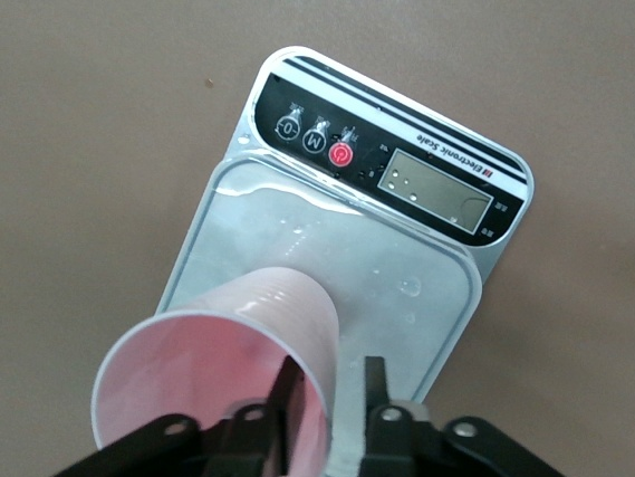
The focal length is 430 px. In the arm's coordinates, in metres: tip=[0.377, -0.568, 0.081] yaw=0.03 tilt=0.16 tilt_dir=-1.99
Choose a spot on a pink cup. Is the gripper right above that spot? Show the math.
Pink cup: pixel (224, 360)
Going straight down, the gripper lands at: (333, 382)
Gap right in the image ≈ -0.058 m
Gap up in the image ≈ -0.014 m, ignoring height (the point only appears above the landing spot because of the viewpoint)
Image right, in the arm's axes = (cos(yaw), sin(yaw)) = (cos(0.03), sin(0.03)) = (1.000, 0.030)
Image up, in the arm's axes = (-sin(yaw), cos(yaw)) = (-0.030, 1.000)
Move = gap right × image right + gap up × image up = -0.058 × (1.000, 0.030) + (-0.014) × (-0.030, 1.000) = (-0.058, -0.016) m
Goal = tip + move = (0.377, -0.568) + (-0.058, -0.016) = (0.319, -0.584) m
Distance to move = √((-0.058)² + (-0.016)²) = 0.060 m
Lined up (within 0.02 m)? 0.060 ≥ 0.02, so no
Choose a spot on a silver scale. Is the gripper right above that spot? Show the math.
Silver scale: pixel (368, 272)
Going straight down, the gripper lands at: (333, 382)
Gap right in the image ≈ 0.011 m
Gap up in the image ≈ 0.025 m
Image right, in the arm's axes = (cos(yaw), sin(yaw)) = (cos(0.03), sin(0.03)) = (1.000, 0.030)
Image up, in the arm's axes = (-sin(yaw), cos(yaw)) = (-0.030, 1.000)
Move = gap right × image right + gap up × image up = 0.011 × (1.000, 0.030) + 0.025 × (-0.030, 1.000) = (0.010, 0.025) m
Goal = tip + move = (0.377, -0.568) + (0.010, 0.025) = (0.387, -0.543) m
Distance to move = √(0.010² + 0.025²) = 0.027 m
Lined up (within 0.02 m)? 0.027 ≥ 0.02, so no
